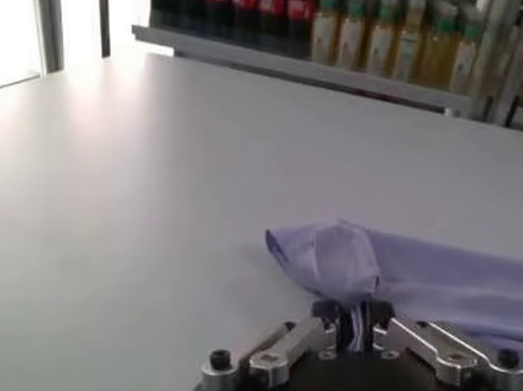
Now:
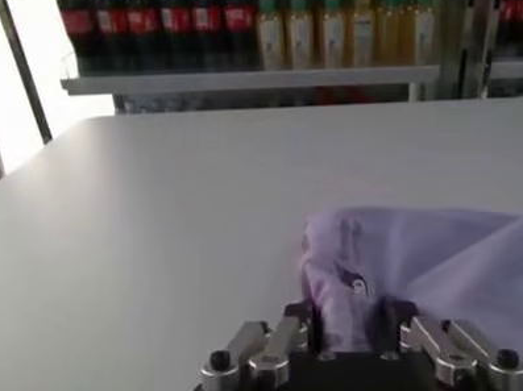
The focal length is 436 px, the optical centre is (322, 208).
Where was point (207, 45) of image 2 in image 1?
[265, 26]
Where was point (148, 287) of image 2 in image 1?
[142, 166]
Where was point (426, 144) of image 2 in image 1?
[410, 139]
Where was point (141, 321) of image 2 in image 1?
[129, 183]
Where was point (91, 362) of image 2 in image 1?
[85, 195]
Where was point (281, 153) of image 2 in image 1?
[286, 114]
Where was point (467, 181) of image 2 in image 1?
[428, 171]
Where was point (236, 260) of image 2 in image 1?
[215, 168]
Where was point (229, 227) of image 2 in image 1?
[220, 148]
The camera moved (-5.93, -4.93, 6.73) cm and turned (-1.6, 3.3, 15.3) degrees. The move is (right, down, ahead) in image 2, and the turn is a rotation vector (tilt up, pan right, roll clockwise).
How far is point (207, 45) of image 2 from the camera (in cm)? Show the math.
In image 1: (265, 26)
Lens distortion: small
Without the rotation = (265, 26) rotated by (1.6, -3.3, -15.3) degrees = (190, 35)
Parallax in x = 190 − 207 = -17 px
Pixels from centre = 190 − 322 = -132 px
Depth = (focal length × move right − pixels from centre × move ahead) / parallax = (436 × (-5.93) − (-132) × 6.73) / (-17) = (-2585.48 − (-888.36)) / (-17) = -1697.12 / (-17) = 99.8 cm
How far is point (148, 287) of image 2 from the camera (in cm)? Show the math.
In image 1: (142, 166)
Lens distortion: small
Without the rotation = (142, 166) rotated by (1.6, -3.3, -15.3) degrees = (105, 206)
Parallax in y = 206 − 287 = -81 px
Pixels from centre = 206 − 208 = -2 px
Depth = (focal length × move down − pixels from centre × move ahead) / parallax = (436 × (-4.93) − (-2) × 6.73) / (-81) = (-2149.48 − (-13.46)) / (-81) = -2136.02 / (-81) = 26.4 cm
